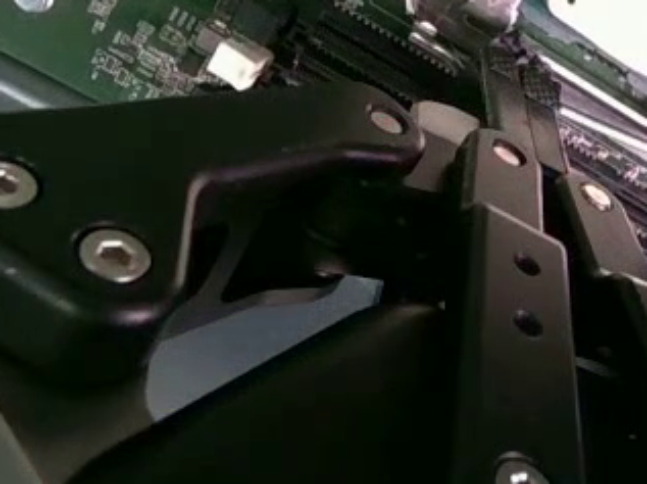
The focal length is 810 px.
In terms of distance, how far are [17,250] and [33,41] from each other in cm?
11.0

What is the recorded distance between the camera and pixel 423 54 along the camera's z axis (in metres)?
0.16

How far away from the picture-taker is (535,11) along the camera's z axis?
0.14m

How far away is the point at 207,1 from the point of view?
157mm

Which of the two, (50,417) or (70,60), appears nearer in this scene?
(50,417)

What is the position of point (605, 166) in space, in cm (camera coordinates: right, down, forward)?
(6.0, -1.6, 16.5)

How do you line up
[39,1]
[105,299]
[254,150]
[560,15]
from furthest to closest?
1. [39,1]
2. [560,15]
3. [254,150]
4. [105,299]

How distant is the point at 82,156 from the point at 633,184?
0.12 m

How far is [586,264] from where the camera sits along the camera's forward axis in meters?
0.10

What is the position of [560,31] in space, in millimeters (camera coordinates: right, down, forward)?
(45, -40, 146)

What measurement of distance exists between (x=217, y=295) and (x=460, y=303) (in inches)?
1.24

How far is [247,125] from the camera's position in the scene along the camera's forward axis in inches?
3.83

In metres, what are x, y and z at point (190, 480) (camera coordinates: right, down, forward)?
(-0.010, 0.018, 0.066)

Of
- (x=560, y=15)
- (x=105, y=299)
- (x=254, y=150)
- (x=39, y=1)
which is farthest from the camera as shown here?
(x=39, y=1)

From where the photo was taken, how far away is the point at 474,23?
0.15 m

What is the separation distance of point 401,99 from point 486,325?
92 millimetres

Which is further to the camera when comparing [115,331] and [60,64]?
[60,64]

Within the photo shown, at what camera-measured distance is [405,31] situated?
0.508ft

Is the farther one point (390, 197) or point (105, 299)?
point (390, 197)

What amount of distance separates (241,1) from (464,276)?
0.242 ft

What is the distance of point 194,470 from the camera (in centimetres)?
6.6

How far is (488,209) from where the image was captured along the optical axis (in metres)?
0.10
